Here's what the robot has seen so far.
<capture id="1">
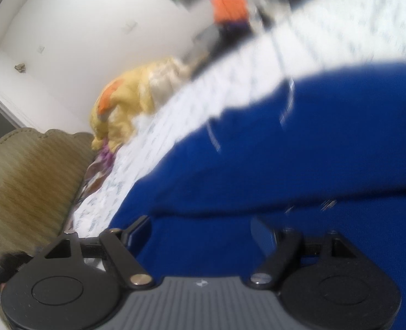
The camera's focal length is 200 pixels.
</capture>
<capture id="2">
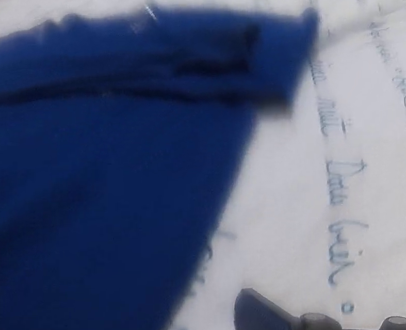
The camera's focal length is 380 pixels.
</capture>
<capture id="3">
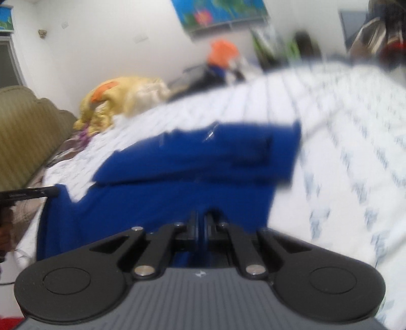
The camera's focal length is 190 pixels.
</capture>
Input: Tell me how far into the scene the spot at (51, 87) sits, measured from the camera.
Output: about 1.572m
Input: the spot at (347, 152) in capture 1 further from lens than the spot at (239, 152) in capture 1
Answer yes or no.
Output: no
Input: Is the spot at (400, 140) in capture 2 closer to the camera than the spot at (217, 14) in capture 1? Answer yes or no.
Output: yes
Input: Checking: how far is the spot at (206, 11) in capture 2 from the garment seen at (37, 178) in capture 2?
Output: about 0.279m
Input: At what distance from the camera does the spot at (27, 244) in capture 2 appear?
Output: about 0.185m
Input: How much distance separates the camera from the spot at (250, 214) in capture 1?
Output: about 0.183m
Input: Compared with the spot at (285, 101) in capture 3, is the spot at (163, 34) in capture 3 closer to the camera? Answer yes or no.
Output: no
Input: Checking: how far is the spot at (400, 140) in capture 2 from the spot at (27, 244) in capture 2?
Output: about 0.225m
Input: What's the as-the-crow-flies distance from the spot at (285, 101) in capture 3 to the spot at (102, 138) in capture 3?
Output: about 0.754m
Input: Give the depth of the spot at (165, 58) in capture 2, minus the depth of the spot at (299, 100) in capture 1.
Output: 0.070m
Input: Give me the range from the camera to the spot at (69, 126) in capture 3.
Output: about 1.721m
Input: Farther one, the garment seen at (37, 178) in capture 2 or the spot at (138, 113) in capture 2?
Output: the spot at (138, 113) in capture 2
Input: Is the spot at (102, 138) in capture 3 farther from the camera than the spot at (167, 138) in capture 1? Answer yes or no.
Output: yes
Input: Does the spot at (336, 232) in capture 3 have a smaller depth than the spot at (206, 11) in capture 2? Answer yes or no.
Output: yes
